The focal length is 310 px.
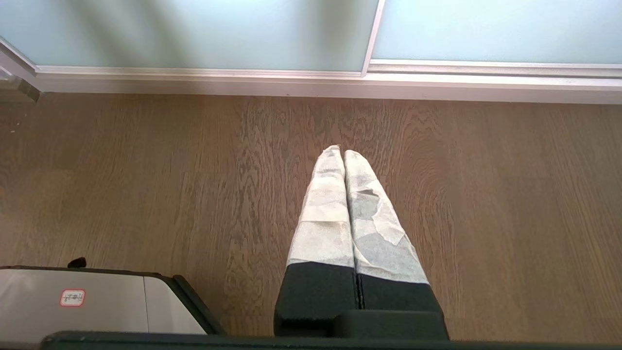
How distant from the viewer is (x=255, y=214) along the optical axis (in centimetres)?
73.7

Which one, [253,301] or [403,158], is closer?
[253,301]

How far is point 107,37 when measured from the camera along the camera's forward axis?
0.671 m

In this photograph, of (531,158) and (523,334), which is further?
(531,158)

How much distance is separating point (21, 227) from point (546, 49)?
1256 mm

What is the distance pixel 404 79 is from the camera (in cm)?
78.1

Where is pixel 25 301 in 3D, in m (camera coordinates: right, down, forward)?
(-0.400, 0.175, 0.429)

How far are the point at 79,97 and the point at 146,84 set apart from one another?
196mm

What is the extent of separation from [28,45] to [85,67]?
0.352ft

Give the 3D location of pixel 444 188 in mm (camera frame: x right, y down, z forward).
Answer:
(322, 31, 770)

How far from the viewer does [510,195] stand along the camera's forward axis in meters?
0.772

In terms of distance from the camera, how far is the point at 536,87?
0.797 m

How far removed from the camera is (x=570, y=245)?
74.4cm

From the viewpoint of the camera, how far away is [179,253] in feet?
2.304

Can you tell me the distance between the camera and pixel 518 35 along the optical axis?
2.135ft

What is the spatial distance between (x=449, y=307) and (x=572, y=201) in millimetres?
422

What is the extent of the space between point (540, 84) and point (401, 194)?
0.455m

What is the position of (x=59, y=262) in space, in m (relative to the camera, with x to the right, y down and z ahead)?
(-0.570, 0.195, 0.691)

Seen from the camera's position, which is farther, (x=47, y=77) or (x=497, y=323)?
(x=47, y=77)

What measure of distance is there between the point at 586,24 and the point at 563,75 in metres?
0.180

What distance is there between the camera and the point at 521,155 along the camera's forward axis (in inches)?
31.68
